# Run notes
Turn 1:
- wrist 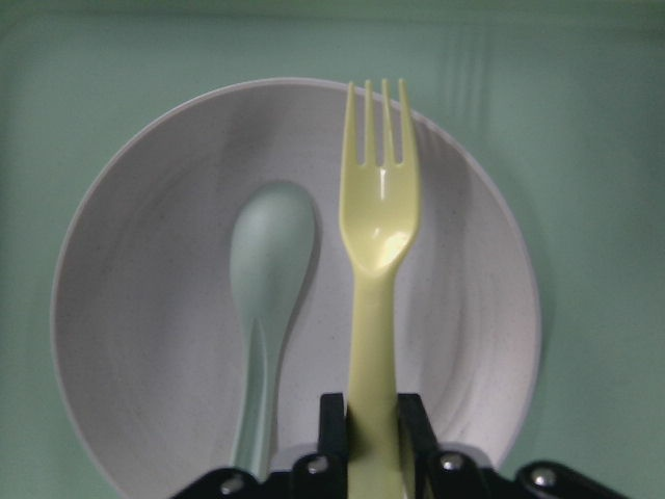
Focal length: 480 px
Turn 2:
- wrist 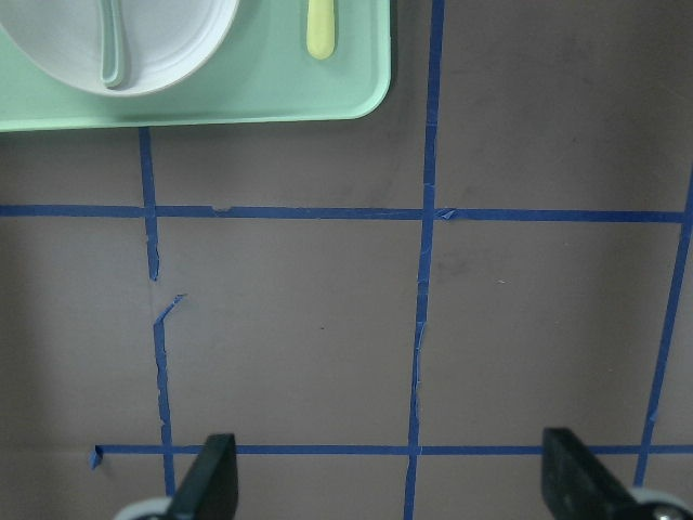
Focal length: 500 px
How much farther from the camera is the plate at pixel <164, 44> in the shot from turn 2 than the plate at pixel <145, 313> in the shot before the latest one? 18 cm
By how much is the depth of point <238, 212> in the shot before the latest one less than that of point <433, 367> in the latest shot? 27 cm
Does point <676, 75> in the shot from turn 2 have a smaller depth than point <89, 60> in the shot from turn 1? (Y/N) N
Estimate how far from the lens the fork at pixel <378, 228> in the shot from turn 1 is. 16 cm
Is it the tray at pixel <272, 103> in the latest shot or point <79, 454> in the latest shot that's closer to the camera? the tray at pixel <272, 103> in the latest shot
